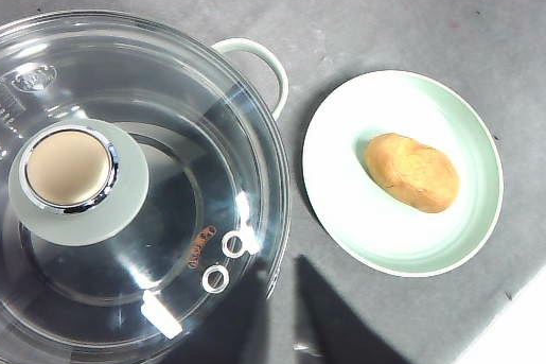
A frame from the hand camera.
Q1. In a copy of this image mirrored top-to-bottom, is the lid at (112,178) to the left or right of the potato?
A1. Left.

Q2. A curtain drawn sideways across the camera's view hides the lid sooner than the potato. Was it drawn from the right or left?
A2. Left.

